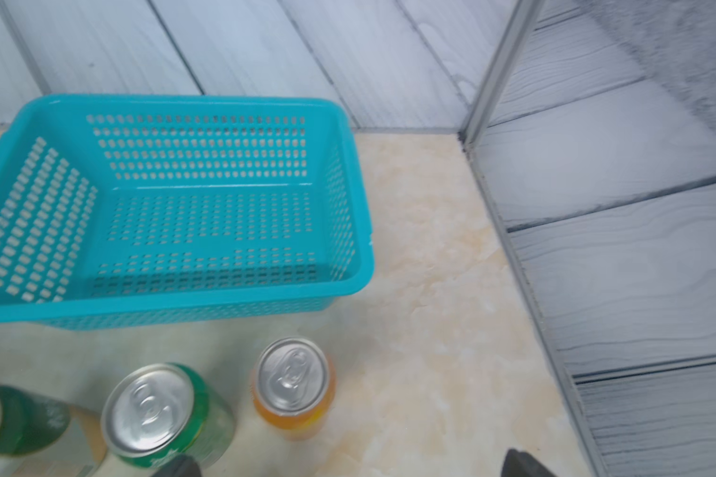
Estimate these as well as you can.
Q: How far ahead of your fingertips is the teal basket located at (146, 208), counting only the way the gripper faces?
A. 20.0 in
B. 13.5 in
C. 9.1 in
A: B
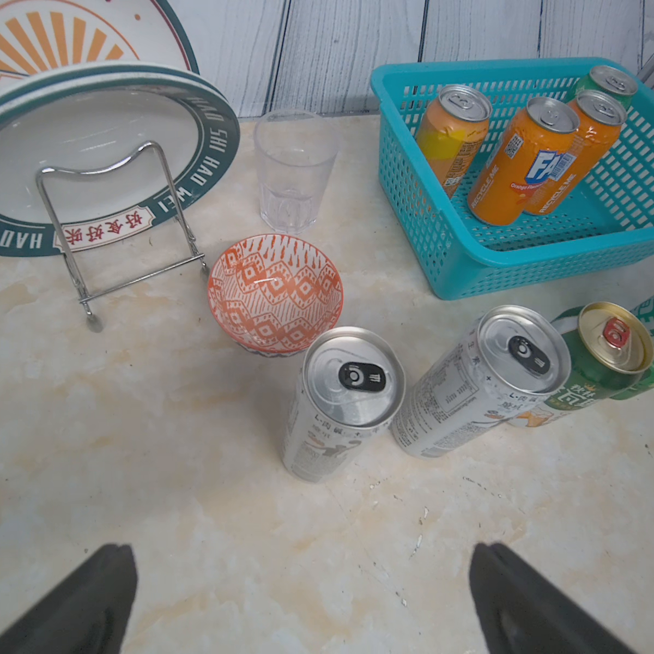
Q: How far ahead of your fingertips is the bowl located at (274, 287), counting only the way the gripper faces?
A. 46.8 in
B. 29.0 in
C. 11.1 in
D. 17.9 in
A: C
